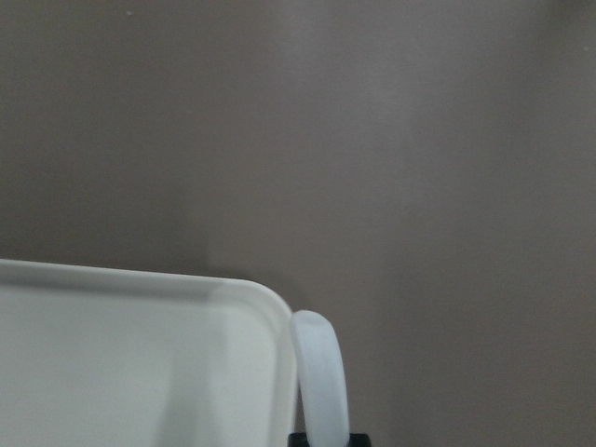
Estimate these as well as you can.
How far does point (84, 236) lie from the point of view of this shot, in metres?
0.226 metres
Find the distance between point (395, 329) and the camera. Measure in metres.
0.252 metres
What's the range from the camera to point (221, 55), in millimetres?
275 millimetres
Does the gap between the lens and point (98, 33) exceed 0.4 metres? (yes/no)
no
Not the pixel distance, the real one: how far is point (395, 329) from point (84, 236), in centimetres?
17.8 centimetres
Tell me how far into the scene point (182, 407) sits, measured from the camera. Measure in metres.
0.212 metres
